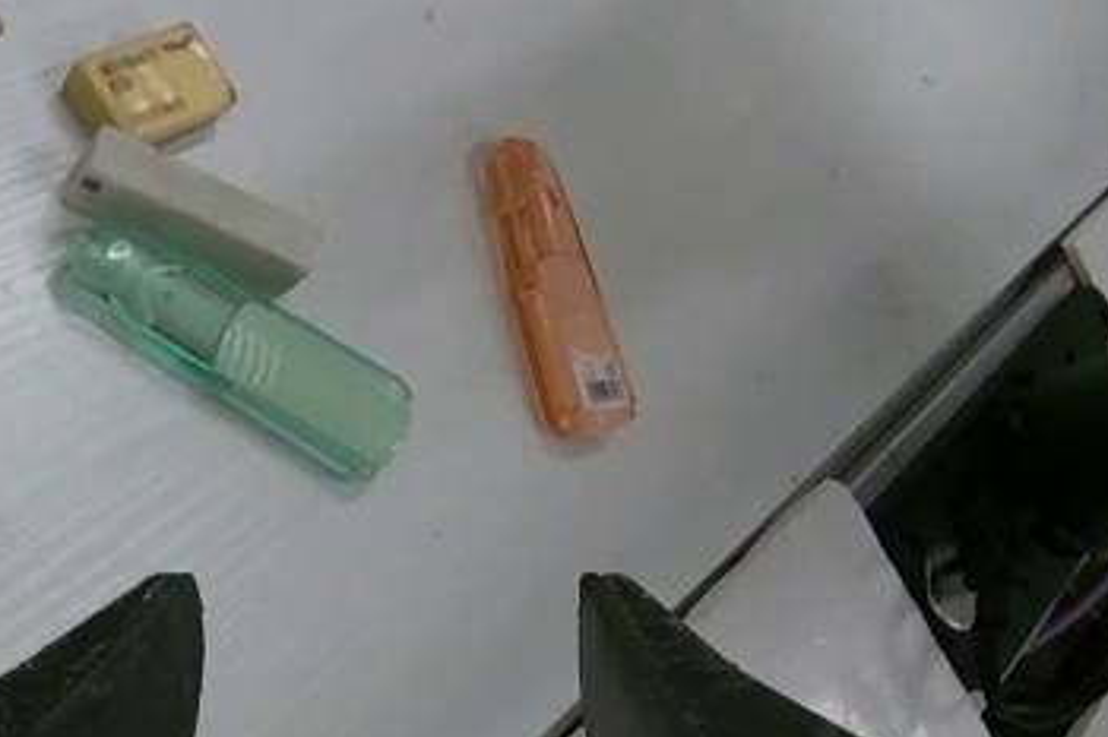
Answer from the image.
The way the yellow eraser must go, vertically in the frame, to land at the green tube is down.
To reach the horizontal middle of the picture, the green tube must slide right.
